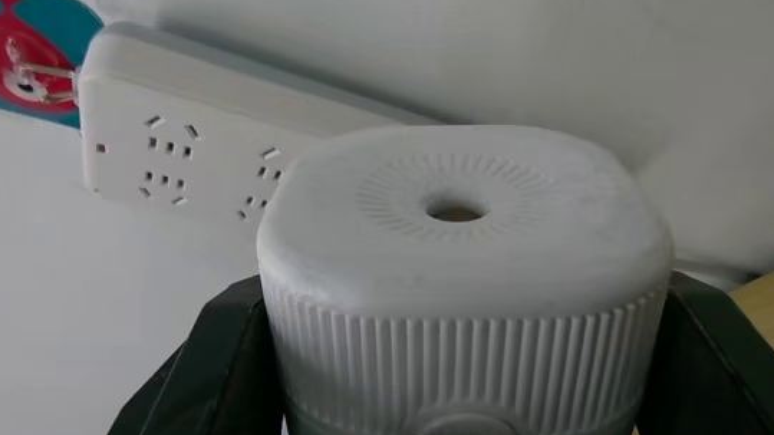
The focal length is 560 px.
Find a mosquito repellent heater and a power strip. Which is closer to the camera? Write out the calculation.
Mosquito repellent heater: pixel (465, 279), depth ≈ 6.4 cm
Power strip: pixel (194, 128), depth ≈ 21.6 cm
Comparison: 6.4 < 21.6
Answer: mosquito repellent heater
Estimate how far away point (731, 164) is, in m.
0.269
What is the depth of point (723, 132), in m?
0.250
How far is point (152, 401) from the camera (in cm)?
6.4
